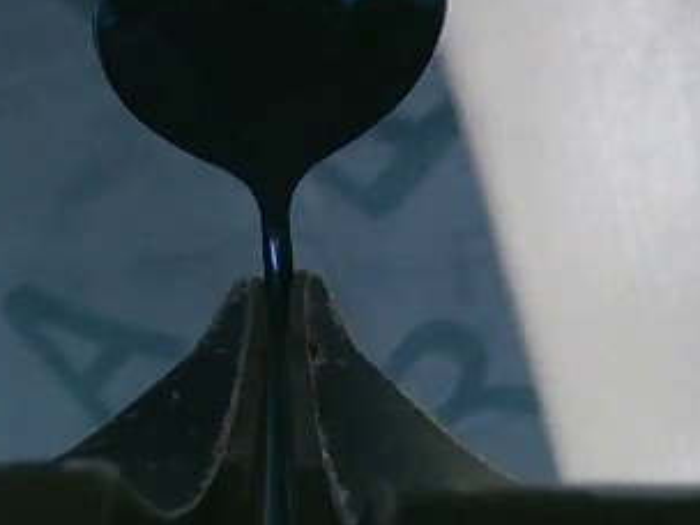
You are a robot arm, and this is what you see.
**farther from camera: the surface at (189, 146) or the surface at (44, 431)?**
surface at (44, 431)

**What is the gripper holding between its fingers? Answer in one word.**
spoon

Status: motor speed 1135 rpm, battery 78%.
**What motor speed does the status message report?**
1135 rpm

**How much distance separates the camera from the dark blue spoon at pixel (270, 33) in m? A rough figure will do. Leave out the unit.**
0.13

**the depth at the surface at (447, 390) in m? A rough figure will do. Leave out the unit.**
0.30

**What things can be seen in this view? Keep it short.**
a dark spoon, gripper fingers, a blue surface with letters, a pale surface

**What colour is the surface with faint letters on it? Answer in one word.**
blue

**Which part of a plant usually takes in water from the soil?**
the roots

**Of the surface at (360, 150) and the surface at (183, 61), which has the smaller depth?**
surface at (183, 61)

